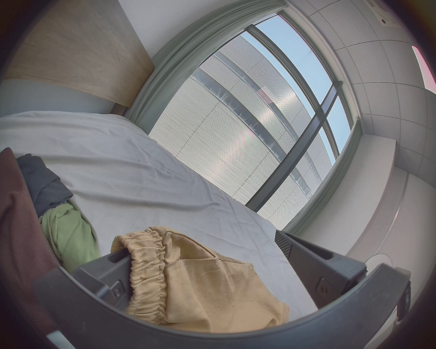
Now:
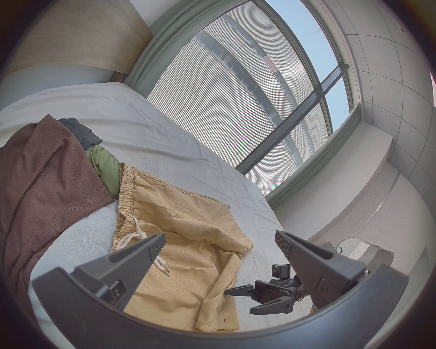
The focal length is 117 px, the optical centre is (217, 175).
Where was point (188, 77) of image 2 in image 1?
[191, 113]
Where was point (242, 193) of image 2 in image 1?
[260, 239]
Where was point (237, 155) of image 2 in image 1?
[246, 192]
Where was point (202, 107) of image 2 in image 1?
[207, 144]
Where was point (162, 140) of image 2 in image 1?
[163, 185]
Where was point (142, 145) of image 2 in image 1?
[137, 195]
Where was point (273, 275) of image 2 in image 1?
out of view
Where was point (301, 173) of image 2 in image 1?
[314, 201]
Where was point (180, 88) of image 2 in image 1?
[183, 124]
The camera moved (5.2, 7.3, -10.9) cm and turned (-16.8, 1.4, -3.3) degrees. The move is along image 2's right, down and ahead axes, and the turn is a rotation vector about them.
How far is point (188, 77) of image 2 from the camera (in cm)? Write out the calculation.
Same point in image 1: (191, 113)
Lens distortion: too large to triangulate
Estimated depth ~ 86.2 cm
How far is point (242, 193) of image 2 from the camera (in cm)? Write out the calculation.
Same point in image 1: (260, 239)
Lens distortion: too large to triangulate
Estimated depth ~ 87.4 cm
